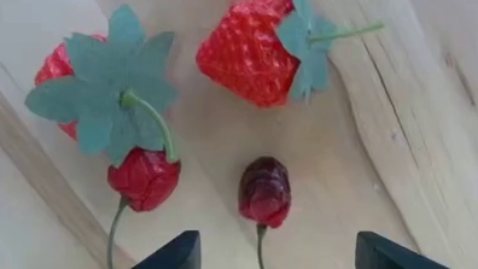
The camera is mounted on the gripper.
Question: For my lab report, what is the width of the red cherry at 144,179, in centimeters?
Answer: 1.8 centimeters

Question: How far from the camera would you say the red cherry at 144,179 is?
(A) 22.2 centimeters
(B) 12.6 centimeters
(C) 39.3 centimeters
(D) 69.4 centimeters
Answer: (B)

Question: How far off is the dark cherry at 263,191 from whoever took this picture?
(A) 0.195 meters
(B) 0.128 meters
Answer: (B)

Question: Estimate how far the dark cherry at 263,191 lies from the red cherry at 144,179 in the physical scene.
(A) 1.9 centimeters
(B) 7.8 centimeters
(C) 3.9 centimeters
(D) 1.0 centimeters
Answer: (C)

